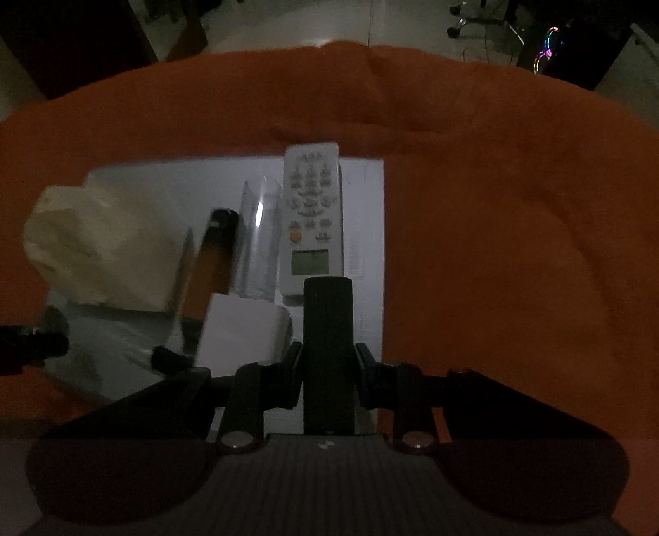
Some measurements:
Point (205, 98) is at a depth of 15.1 in.
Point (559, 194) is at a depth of 11.6 in.
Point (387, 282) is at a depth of 11.0 in.
